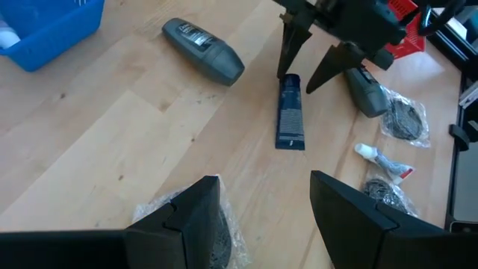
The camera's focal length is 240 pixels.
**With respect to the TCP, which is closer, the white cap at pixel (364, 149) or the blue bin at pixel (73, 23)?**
blue bin

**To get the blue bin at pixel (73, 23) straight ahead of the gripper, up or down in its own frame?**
up

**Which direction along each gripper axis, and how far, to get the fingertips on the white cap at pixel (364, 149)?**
right by 6.8 inches, down by 3.4 inches and forward by 9.3 inches

